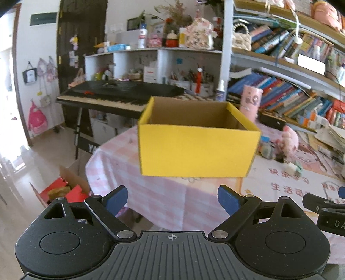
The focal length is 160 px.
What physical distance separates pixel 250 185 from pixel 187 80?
0.807 metres

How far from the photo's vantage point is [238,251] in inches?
1.87

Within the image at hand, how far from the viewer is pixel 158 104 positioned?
1.473 feet

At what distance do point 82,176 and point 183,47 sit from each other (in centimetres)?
124.3

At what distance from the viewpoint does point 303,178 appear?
33.1 centimetres

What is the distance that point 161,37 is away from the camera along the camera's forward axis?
0.793 metres

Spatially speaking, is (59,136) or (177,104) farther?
(59,136)

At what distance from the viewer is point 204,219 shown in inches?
12.90

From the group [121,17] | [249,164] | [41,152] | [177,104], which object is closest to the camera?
[249,164]

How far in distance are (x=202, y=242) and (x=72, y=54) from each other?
221.9 centimetres

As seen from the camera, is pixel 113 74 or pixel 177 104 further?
pixel 113 74

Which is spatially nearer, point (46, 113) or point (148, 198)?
point (148, 198)

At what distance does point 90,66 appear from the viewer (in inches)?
45.61

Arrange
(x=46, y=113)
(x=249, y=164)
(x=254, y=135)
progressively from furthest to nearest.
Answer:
(x=46, y=113)
(x=249, y=164)
(x=254, y=135)

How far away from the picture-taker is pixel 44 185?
3.737 feet

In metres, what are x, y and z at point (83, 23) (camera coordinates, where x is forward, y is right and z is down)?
(1.188, -1.010, -1.408)

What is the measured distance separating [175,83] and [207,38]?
375 millimetres

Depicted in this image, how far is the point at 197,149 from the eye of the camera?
11.45 inches

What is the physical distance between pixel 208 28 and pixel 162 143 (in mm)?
664

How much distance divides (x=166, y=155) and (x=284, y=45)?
810 mm

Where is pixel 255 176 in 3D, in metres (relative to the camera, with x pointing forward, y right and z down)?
(0.339, 0.190, 0.065)

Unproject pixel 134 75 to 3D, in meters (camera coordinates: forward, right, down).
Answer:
(1.063, -0.284, -0.532)

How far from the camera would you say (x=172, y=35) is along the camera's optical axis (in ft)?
2.447
